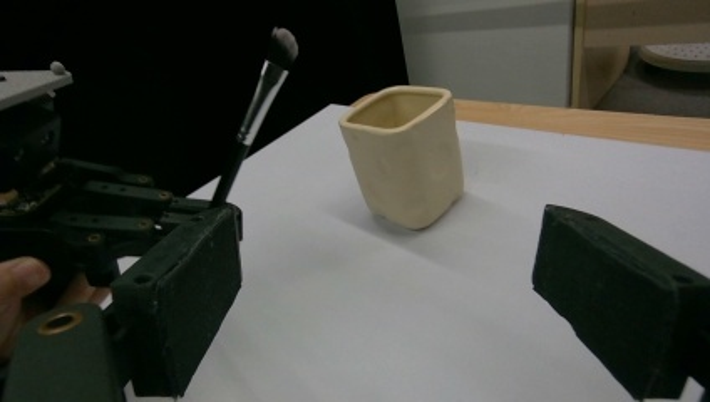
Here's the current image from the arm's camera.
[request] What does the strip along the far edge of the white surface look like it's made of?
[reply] Light-coloured wood
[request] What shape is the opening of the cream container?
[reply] Its opening is roughly square with rounded corners.
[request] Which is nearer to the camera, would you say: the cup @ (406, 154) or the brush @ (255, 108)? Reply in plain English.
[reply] For the cup @ (406, 154) versus the brush @ (255, 108), closer to the camera is the brush.
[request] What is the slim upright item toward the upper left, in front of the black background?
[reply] A makeup-style brush
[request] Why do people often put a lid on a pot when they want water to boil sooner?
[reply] The lid traps heat and steam, so less energy escapes and the water heats up faster.
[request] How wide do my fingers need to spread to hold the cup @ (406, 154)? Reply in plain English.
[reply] In reality, the cup @ (406, 154) is 9.6 cm wide.
